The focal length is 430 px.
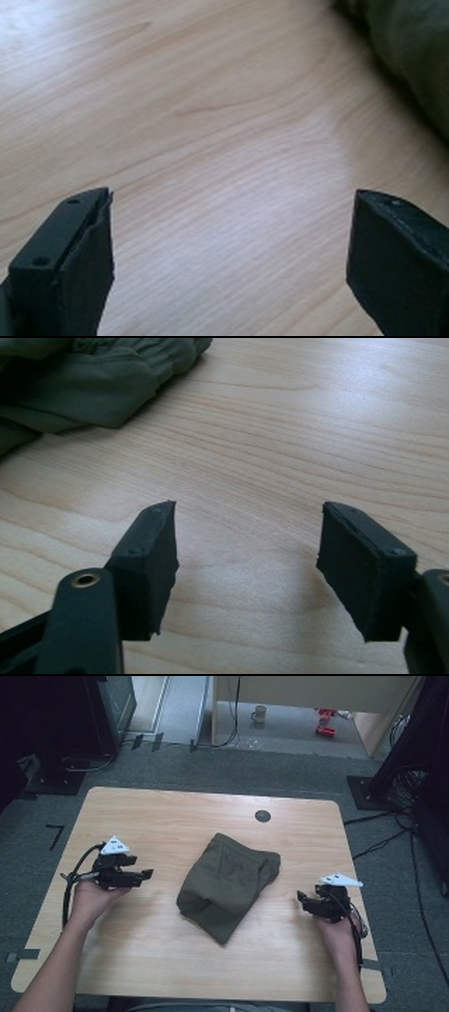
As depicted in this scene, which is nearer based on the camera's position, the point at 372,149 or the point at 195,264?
the point at 195,264

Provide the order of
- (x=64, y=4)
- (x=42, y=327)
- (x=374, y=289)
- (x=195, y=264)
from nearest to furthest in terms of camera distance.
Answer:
(x=42, y=327) < (x=374, y=289) < (x=195, y=264) < (x=64, y=4)

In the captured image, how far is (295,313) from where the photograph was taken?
0.155 meters

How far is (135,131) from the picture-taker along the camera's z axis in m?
0.189

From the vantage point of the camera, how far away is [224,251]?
0.164 metres

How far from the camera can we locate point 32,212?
160 millimetres

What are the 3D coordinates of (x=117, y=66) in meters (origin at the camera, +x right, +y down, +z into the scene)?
(-0.052, -0.049, 0.209)

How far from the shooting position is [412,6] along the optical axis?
20.4 centimetres

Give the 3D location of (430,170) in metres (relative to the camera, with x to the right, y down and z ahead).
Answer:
(0.093, 0.002, 0.202)

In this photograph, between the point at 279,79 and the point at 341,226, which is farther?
the point at 279,79

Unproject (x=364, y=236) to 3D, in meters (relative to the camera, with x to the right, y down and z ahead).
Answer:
(0.031, 0.015, 0.097)

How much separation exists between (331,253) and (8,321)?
0.435 ft

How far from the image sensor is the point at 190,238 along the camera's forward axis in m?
0.165

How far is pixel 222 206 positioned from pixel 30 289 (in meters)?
0.112

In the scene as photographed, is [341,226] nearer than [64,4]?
Yes

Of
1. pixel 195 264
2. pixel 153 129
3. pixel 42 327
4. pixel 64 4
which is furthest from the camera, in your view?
pixel 64 4

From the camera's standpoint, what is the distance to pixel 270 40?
23.6cm

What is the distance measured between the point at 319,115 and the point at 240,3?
86 millimetres

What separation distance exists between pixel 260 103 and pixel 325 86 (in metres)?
0.038

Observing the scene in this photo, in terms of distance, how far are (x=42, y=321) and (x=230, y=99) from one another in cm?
15.5

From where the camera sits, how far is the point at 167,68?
213mm

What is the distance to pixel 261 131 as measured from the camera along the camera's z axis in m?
0.200

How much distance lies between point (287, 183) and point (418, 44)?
86 mm
